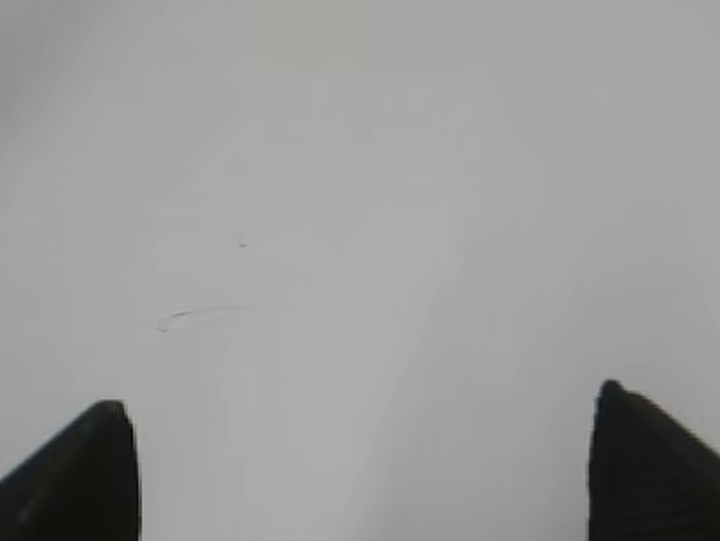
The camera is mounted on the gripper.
The surface at 339,258 has a depth from the camera of 0.41m.
From where the picture was taken, the surface at 433,485 is about 0.34m away.
Of the surface at 378,105 and the surface at 438,456, the lower depth value goes to the surface at 438,456.
The camera sees the surface at 527,394 at a depth of 0.36m.
The camera sees the surface at 541,456 at a depth of 0.35m.
